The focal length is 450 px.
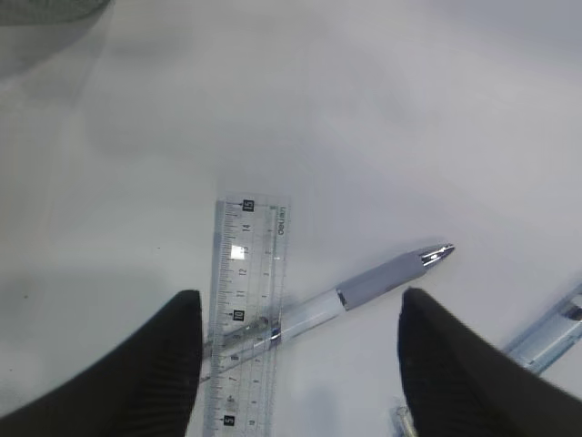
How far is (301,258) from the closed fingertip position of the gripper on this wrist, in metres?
0.091

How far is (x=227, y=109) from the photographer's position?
0.705 ft

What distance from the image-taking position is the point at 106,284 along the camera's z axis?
22.0cm

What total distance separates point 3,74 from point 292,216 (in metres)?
0.161

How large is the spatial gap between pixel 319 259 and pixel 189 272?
0.207ft

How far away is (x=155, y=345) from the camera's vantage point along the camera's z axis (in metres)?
0.089

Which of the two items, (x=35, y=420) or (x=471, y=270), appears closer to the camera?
(x=35, y=420)

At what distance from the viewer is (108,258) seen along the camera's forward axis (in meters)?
0.220

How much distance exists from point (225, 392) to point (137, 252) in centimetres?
7.9

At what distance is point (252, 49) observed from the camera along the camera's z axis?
214mm

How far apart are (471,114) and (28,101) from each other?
0.700ft

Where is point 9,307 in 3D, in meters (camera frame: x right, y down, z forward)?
(-0.140, 0.051, 0.224)

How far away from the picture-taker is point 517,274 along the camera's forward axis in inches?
7.96

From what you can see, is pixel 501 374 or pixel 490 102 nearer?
pixel 501 374

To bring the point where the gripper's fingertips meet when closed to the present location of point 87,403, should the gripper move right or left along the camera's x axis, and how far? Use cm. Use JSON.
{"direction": "left", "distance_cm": 3.4}

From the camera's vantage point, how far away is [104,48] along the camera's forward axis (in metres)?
0.221

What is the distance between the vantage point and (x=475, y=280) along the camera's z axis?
204mm

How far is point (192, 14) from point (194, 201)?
9.0 cm

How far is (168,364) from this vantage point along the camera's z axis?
3.68 inches

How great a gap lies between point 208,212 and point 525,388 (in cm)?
16.4

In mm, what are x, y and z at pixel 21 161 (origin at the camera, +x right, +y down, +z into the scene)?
(-134, -21, 224)

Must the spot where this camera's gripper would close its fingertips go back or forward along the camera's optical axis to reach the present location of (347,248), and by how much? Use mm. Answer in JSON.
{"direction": "forward", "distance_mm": 88}

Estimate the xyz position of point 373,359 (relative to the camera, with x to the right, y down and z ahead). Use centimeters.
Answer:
(3.8, 7.2, 20.7)

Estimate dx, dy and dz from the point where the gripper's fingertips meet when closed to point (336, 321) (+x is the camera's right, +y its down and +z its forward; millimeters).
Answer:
(19, 23, 89)
